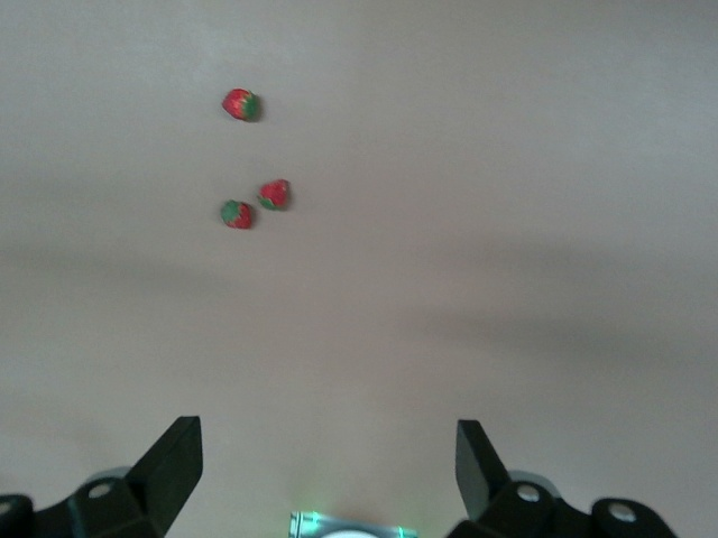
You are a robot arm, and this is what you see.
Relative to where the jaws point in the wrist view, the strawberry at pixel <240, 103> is 8 inches up.
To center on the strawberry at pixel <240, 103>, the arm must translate left.
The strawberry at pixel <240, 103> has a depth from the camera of 18 inches.
